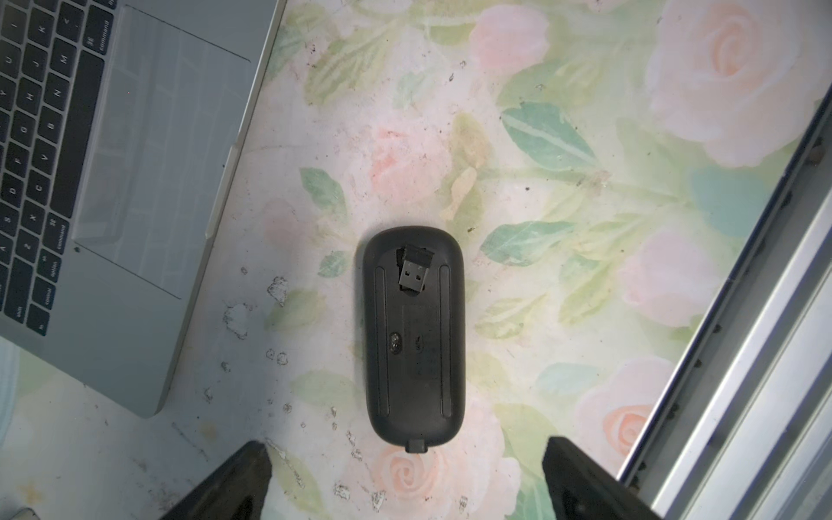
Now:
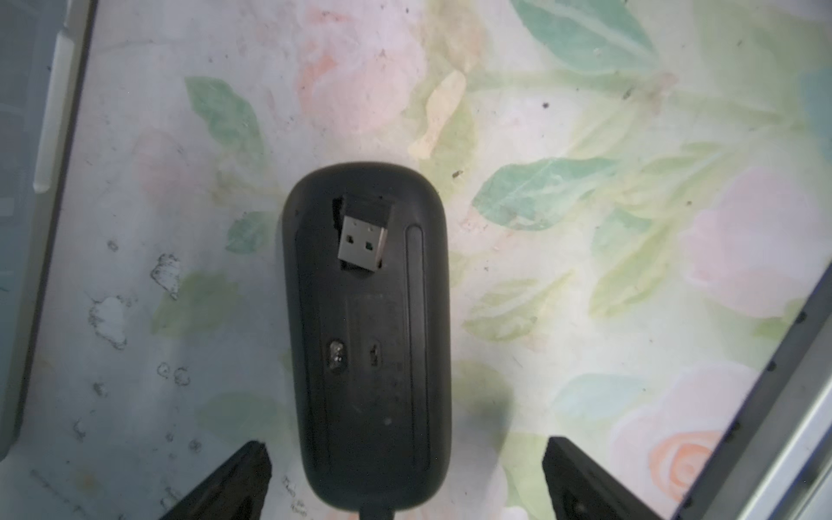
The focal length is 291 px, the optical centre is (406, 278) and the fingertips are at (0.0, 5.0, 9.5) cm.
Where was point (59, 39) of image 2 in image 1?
[231, 149]
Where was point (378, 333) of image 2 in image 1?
[421, 329]
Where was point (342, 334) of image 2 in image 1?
[399, 330]
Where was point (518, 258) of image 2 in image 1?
[511, 284]
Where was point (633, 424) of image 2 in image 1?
[591, 399]
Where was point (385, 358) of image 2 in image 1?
[425, 345]
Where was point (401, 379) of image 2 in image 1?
[435, 358]
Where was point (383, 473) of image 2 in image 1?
[422, 419]
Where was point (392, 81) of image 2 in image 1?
[430, 172]
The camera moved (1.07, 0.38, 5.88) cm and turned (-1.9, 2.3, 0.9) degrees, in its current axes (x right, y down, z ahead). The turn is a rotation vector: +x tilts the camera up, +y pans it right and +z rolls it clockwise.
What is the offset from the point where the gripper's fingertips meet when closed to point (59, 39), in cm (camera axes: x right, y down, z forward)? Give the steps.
In image 1: (231, 149)
Lens distortion: small
Without the rotation = (231, 149) rotated by (1.9, -2.3, -0.9) degrees = (210, 137)
Parallax in x = 210 - 59 = 151 px
Pixels from centre = 210 - 406 = -196 px
Depth = (focal length · move right - pixels from centre · move ahead) / parallax = (291 · 1.07 - (-196) · 5.88) / 151 = (311.37 - (-1152.48)) / 151 = 1463.85 / 151 = 9.7 cm
Right of the camera ≈ -11.5 cm
Down from the camera ≈ -7.5 cm
Offset = (right, down, depth) - fingertips = (-11.5, -7.5, 9.7) - (0.0, 5.0, 9.5) = (-11.5, -12.5, 0.2) cm
Between the fingers? no
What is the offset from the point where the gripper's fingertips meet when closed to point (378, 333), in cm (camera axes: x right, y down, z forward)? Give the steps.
In image 1: (421, 329)
Lens distortion: small
Without the rotation = (421, 329) rotated by (1.9, -2.3, -0.9) degrees = (410, 319)
Parallax in x = 410 - 378 = 32 px
Pixels from centre = 410 - 406 = 4 px
Depth = (focal length · move right - pixels from centre · move ahead) / parallax = (291 · 1.07 - 4 · 5.88) / 32 = (311.37 - 23.52) / 32 = 287.85 / 32 = 9.0 cm
Right of the camera = (x - centre x) · depth / focal length = (378 - 406) · 9.0 / 291 = -0.9 cm
Down from the camera = (y - centre y) · depth / focal length = (333 - 278) · 9.0 / 291 = 1.7 cm
Offset = (right, down, depth) - fingertips = (-0.9, 1.7, 9.0) - (0.0, 5.0, 9.5) = (-0.9, -3.3, -0.5) cm
Between the fingers? no
